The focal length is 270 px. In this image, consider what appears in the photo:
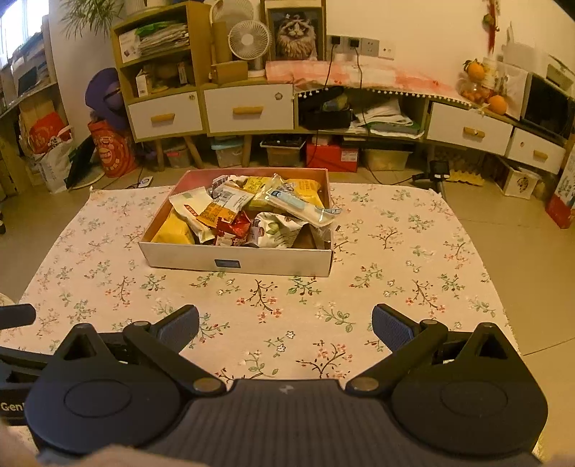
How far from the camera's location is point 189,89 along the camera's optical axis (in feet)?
3.034

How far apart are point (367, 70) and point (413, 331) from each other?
3.585 ft

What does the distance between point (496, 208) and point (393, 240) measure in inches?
40.62

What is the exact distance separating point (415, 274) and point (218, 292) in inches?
9.98

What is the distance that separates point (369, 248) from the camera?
0.359 m

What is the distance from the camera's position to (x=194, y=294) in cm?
31.5

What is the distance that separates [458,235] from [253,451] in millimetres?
447

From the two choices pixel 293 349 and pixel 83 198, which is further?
pixel 83 198

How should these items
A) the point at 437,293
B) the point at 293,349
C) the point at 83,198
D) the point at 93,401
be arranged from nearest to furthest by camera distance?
the point at 93,401
the point at 293,349
the point at 437,293
the point at 83,198

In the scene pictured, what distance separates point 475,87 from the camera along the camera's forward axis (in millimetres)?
882

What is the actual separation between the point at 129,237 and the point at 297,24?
1131mm

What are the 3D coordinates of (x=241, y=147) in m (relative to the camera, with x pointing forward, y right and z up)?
(1.143, -0.196, 0.435)

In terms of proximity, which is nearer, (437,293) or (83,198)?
(437,293)

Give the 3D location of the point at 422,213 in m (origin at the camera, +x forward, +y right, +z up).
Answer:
(0.415, 0.235, 0.052)

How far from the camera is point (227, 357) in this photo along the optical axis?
25.2cm

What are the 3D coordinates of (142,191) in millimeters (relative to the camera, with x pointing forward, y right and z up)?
(501, -301, 112)

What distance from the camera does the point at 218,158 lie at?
117.2 centimetres

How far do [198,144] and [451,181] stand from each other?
4.038 ft

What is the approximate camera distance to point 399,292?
0.998 feet

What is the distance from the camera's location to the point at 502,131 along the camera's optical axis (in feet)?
2.714

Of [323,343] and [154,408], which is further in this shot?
[323,343]

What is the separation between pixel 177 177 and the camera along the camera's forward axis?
1186mm

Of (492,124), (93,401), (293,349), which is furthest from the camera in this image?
(492,124)
